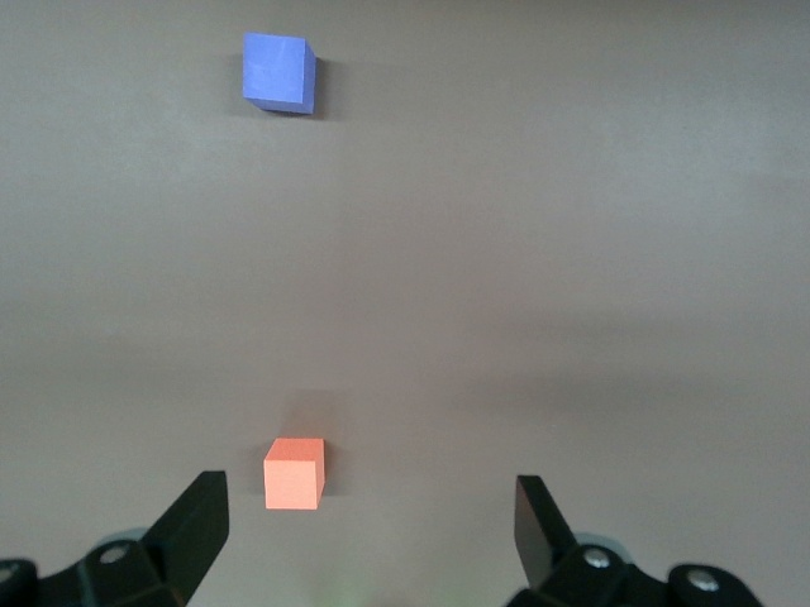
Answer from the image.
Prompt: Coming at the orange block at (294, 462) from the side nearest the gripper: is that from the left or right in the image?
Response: right

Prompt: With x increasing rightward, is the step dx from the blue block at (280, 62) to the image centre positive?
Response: yes

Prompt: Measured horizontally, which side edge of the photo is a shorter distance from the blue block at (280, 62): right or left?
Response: left

